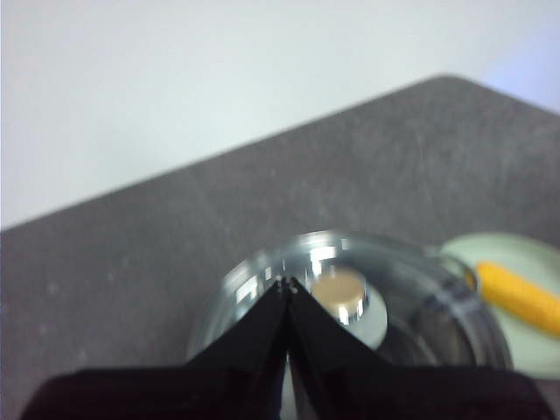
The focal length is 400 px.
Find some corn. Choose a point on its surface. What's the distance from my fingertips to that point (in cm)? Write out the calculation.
Where the fingertips would meet: at (286, 290), depth ≈ 13.3 cm
Corn: at (521, 298), depth ≈ 46.2 cm
Ahead = object depth - fingertip depth = 46.2 - 13.3 = 32.9 cm
Right of the fingertips ≈ 27.1 cm
Down from the fingertips ≈ 7.5 cm
Total distance = √(ahead² + right² + down²) = √(32.9² + 27.1² + 7.5²) = 43.3 cm
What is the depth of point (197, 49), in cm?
68.9
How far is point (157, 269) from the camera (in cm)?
59.2
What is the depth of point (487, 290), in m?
0.484
